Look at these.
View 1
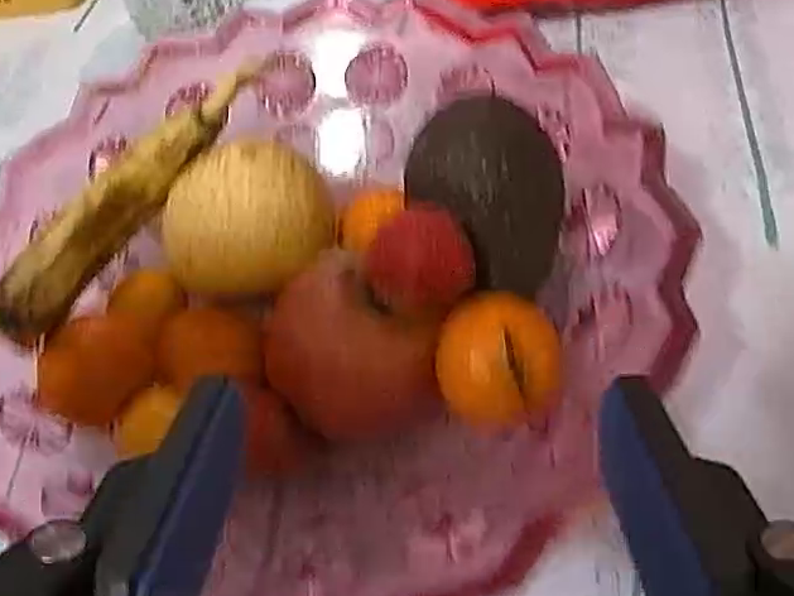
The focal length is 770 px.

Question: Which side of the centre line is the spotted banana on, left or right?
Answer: left

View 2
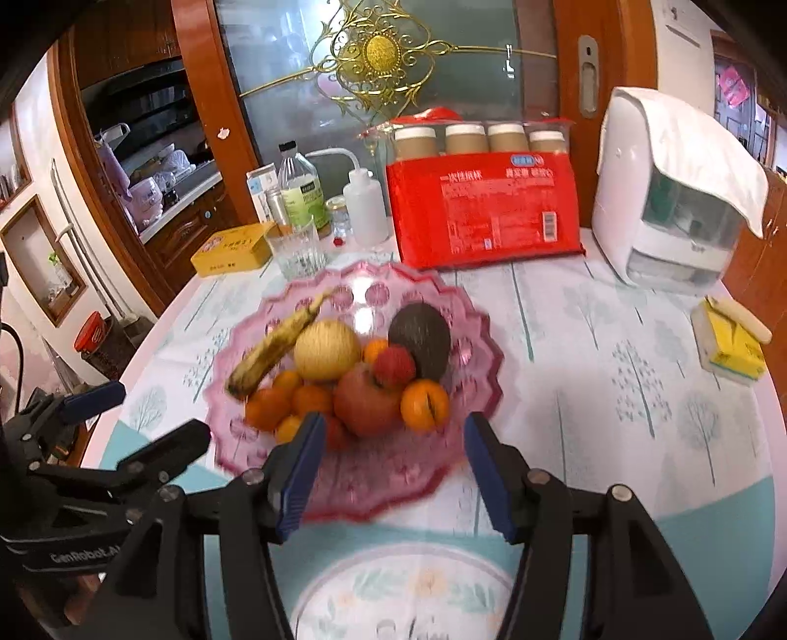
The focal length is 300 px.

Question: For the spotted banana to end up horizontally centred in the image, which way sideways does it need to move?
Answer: right

